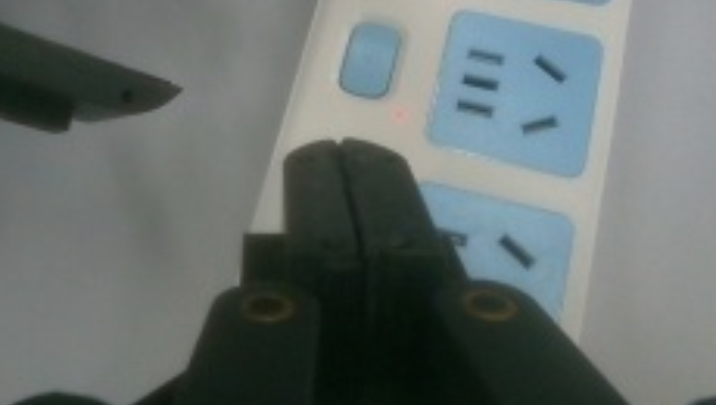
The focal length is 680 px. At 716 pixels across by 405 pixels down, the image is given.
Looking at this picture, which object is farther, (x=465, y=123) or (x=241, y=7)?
(x=241, y=7)

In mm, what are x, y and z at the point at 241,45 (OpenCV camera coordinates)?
(-33, -44, 185)

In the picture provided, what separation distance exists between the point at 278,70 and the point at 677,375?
0.123m

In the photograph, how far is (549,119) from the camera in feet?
0.498

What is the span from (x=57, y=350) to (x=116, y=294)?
0.020 m

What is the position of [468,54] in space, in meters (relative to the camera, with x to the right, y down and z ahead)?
(0.025, -0.034, 0.155)

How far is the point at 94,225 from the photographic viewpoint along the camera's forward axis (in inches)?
6.78

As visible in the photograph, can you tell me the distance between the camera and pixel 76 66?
0.117m

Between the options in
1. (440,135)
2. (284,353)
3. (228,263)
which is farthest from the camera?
(228,263)

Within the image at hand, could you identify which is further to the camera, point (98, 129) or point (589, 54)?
point (98, 129)

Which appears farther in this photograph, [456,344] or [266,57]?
[266,57]

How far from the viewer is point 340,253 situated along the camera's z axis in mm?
78

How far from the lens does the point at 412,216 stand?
3.30 inches

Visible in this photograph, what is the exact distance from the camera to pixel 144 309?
0.552 ft

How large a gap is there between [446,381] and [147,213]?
0.122 metres

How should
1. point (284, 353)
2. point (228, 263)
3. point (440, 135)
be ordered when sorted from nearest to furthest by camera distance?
point (284, 353), point (440, 135), point (228, 263)

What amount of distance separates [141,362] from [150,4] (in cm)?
9.9

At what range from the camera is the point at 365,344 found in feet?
0.260

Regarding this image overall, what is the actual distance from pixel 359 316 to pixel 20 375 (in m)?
0.124

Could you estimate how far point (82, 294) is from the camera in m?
0.168

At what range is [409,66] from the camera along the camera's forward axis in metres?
0.154

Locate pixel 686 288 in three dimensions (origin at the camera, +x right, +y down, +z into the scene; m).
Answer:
(0.078, 0.020, 0.175)

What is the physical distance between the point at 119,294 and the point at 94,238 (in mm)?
16
